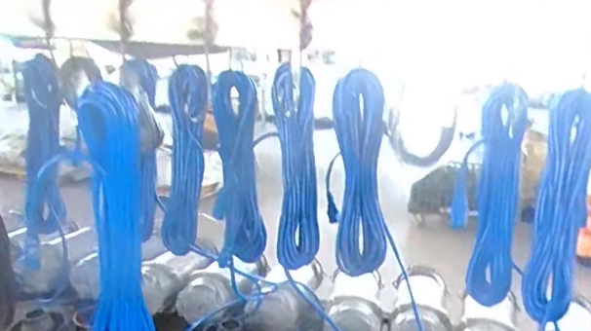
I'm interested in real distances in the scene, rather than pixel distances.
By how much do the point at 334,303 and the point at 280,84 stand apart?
20.19 inches

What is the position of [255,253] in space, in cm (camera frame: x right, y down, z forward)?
(-7.6, 16.5, 102.8)

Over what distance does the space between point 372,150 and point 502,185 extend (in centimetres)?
21.5

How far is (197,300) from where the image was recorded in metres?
1.248

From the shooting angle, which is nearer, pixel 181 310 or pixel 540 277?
pixel 540 277

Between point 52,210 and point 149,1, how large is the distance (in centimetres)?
59.6

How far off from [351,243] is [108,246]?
41.1 cm

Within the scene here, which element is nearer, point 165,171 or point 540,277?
point 540,277

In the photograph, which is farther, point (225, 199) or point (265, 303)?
point (265, 303)

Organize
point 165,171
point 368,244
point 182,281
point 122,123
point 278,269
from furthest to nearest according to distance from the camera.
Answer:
1. point 278,269
2. point 182,281
3. point 165,171
4. point 368,244
5. point 122,123

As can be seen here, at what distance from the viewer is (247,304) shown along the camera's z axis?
1.179 m

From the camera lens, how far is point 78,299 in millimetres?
1280

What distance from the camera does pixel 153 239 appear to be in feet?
4.351

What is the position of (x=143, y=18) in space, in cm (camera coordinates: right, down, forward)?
(-17.2, -16.6, 62.3)

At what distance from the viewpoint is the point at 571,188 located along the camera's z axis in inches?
31.94

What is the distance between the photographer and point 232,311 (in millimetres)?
1175

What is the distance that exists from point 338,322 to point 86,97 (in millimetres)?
751

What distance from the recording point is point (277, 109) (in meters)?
0.907

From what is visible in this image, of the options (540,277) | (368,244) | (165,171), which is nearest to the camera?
(540,277)

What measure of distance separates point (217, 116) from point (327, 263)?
0.611 metres

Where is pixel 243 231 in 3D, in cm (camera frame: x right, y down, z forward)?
(-9.1, 11.5, 95.7)

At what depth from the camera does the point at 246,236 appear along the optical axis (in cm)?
97.8

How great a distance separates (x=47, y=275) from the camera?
50.68 inches
